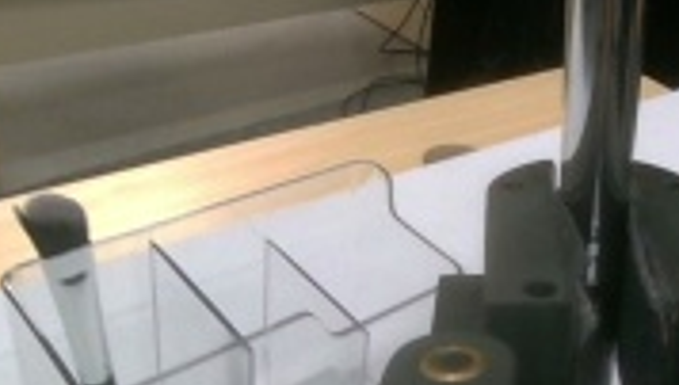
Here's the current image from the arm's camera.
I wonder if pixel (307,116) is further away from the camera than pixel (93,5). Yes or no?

Yes.

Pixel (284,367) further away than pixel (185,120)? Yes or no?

No.

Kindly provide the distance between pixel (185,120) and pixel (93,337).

1.72 m.

